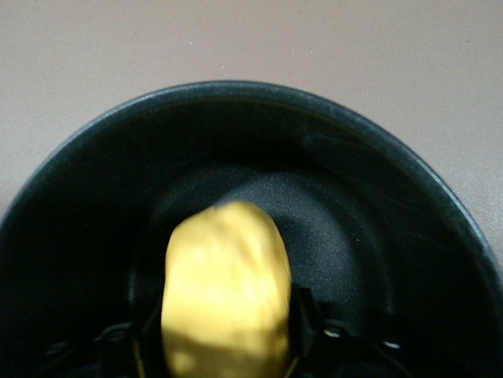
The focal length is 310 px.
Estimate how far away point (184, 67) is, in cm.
19.9
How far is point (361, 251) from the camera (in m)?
0.16
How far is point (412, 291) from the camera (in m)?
0.14
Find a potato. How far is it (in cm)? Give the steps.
Pixel: (224, 283)
Endpoints: (163, 289), (291, 289)
Apparent size = 291 - 163 = 128 px
Actual size ≈ 4.9 cm
Distance from the camera = focal length * actual size / apparent size = 310 * 4.9 / 128 = 11.9 cm
